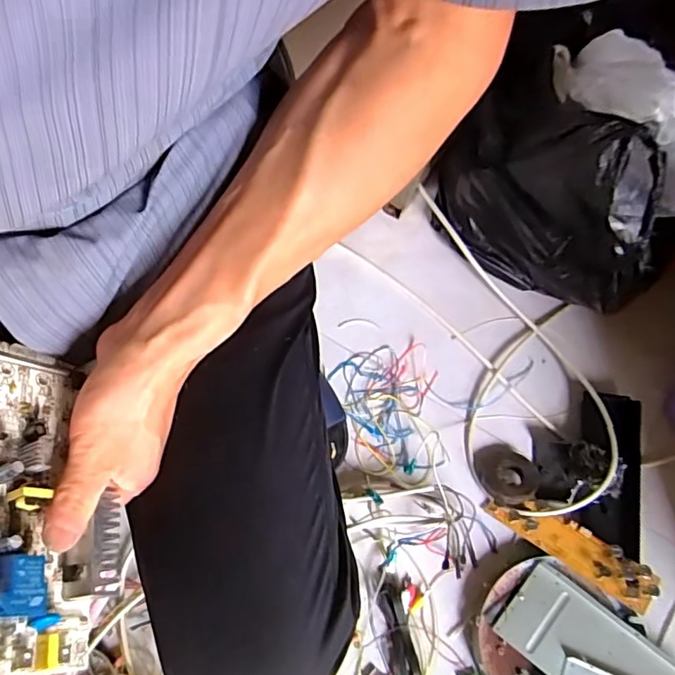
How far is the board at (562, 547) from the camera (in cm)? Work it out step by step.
Edge pixels: (487, 501), (652, 603)
Physical size: about 24.0 cm
Size in the image = sqrt((652 - 487)^2 + (603 - 501)^2) = 194 px
Focal length: about 540 px
Distance from the camera = focal length * physical size / size in the image = 540 * 24.0 / 194 = 66.8 cm
